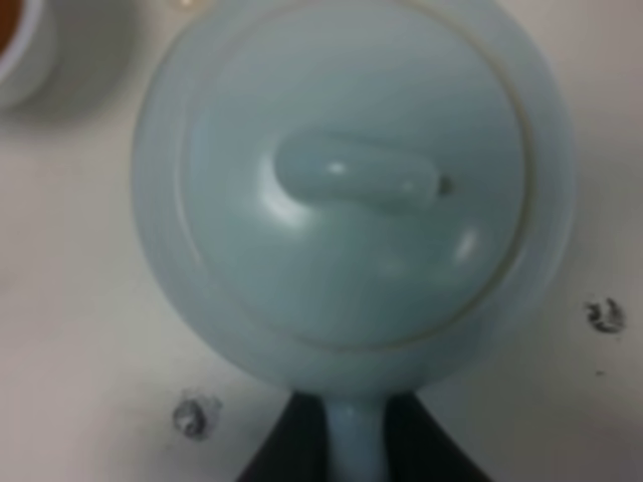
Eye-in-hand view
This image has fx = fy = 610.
The estimated depth of point (548, 300) from the camera is 15.9 cm.
A straight line from point (198, 464) to point (134, 110) would be 9.1 cm long.
Judging by eye, point (145, 273) is 15.7 cm from the camera.
In this image, the depth of point (198, 464) is roughly 15.5 cm.
Point (613, 273) lies at roughly 15.9 cm from the camera.
